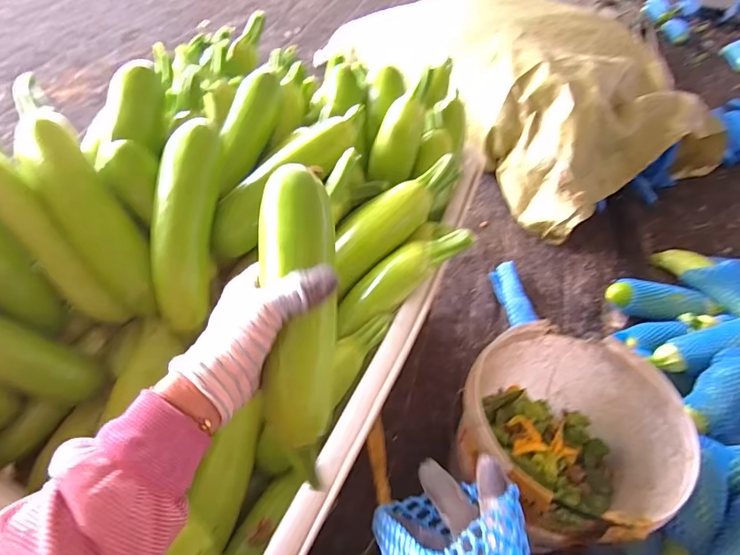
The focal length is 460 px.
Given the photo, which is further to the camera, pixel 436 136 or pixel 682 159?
pixel 682 159

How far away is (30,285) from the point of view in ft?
1.568

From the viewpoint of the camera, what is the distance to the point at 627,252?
1.116 metres

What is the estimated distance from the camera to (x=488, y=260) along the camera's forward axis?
1.043 meters

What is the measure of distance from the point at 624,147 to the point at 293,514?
1.116 m

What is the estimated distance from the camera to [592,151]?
1038 mm

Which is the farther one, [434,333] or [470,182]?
[434,333]

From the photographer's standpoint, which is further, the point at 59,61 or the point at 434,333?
the point at 59,61

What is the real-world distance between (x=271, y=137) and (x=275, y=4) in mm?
1841

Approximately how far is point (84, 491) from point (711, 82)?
2188mm

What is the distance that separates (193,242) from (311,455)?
0.247 metres

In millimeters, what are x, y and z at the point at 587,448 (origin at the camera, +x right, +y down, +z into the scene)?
(322, 253, 695)

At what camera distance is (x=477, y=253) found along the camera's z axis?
1.055 meters

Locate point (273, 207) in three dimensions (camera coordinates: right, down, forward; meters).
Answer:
(-0.076, -0.055, 0.358)

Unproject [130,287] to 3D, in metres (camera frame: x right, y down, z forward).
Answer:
(-0.254, 0.010, 0.481)

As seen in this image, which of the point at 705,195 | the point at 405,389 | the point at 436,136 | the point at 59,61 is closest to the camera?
the point at 436,136

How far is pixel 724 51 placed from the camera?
1.909 meters

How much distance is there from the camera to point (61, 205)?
456 millimetres

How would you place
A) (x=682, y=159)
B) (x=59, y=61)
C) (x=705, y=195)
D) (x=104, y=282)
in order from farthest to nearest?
(x=59, y=61), (x=682, y=159), (x=705, y=195), (x=104, y=282)

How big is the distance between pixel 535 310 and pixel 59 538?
2.891ft

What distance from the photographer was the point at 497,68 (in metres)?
1.115

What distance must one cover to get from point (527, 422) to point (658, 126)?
0.883 metres

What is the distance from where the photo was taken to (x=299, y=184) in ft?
1.171
